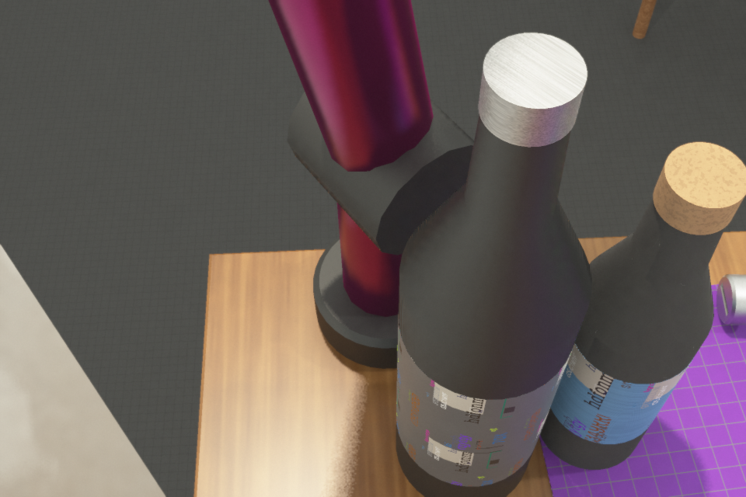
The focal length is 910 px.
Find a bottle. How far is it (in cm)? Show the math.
Location: (494, 285)
Opposite edges: (401, 263), (589, 267)
Size in pixels = sqrt((589 - 401)**2 + (267 - 263)**2) = 188 px
Physical size ~ 7.2 cm
Distance = focal length * physical size / size in pixels = 910 * 7.2 / 188 = 34.9 cm
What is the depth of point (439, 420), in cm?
40.4
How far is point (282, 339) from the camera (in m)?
0.555
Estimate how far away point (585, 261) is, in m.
0.354
